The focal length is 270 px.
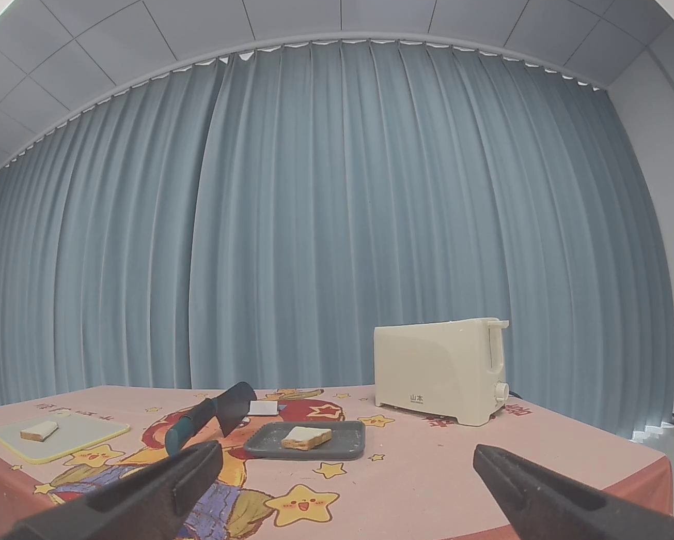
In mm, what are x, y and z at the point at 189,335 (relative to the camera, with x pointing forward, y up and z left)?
(1188, -299, 719)

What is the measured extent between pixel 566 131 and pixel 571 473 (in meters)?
2.21

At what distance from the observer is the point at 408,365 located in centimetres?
42.9

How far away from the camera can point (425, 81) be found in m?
1.54

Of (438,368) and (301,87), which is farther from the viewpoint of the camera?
(301,87)

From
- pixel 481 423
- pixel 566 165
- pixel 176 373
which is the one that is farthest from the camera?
pixel 566 165

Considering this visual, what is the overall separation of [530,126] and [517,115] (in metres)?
0.11

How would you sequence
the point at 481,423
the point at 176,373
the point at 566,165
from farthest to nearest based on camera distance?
the point at 566,165
the point at 176,373
the point at 481,423

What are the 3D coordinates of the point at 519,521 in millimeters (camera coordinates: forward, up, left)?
(49, -76, -57)

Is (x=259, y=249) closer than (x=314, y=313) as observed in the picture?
No

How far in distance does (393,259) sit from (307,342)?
1.837 feet

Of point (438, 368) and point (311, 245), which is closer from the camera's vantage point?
point (438, 368)

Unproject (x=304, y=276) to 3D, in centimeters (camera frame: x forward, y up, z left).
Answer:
(127.1, -3.2, 15.1)

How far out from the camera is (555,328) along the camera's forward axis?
1.16 meters

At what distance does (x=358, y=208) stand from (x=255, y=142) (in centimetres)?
72.5

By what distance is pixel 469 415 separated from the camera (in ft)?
1.09

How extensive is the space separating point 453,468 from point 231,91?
2098mm

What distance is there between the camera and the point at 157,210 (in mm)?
1368

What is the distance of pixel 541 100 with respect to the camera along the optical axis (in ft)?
4.89

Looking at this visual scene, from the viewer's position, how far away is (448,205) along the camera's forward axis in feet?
4.38

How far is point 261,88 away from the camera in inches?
61.88

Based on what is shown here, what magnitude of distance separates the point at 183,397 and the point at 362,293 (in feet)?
2.82

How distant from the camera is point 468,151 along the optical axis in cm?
140.8
